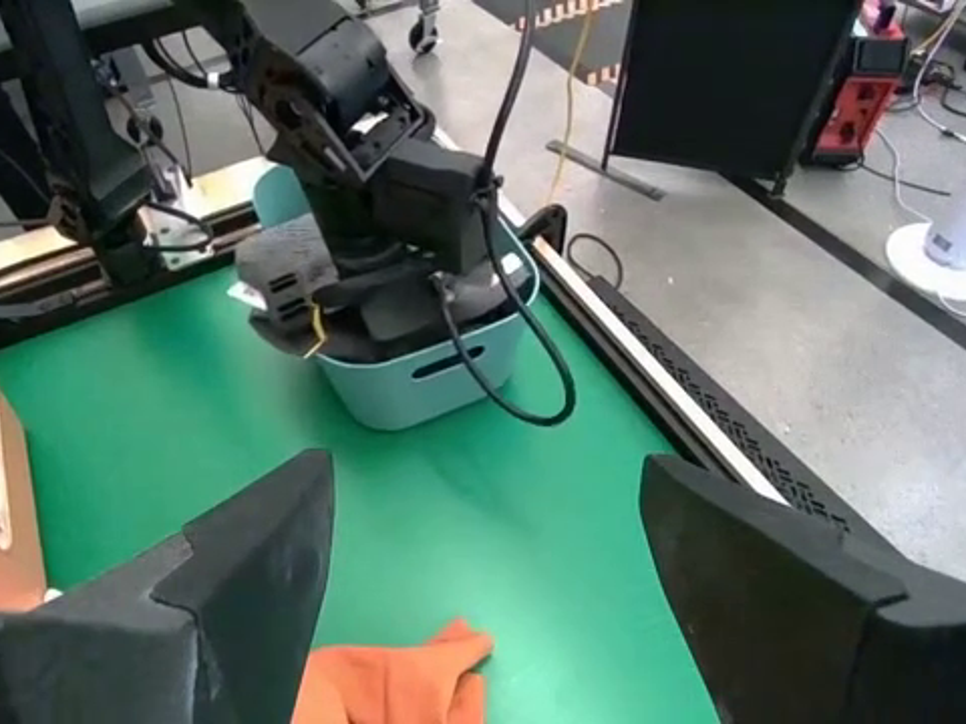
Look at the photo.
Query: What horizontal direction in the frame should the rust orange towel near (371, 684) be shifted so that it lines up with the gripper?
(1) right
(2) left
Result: (1)
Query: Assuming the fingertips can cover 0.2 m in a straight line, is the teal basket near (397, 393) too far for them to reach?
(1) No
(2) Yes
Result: (2)
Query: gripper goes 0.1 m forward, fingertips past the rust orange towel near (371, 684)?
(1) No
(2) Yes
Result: (1)
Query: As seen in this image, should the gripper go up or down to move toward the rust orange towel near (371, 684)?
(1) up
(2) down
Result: (2)
